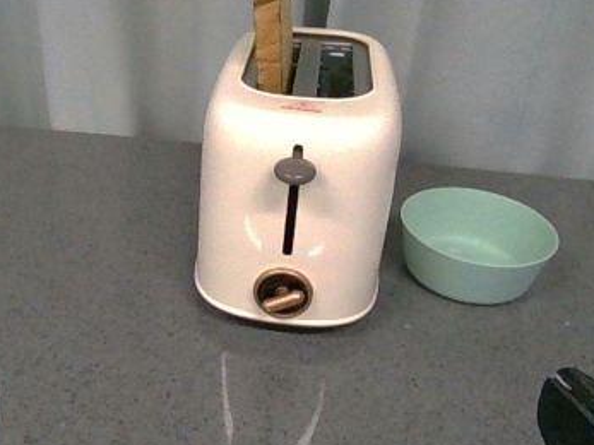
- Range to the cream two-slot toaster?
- 0.390m
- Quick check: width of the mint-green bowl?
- 0.112m
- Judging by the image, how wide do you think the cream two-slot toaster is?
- 0.121m
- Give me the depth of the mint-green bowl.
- 0.583m
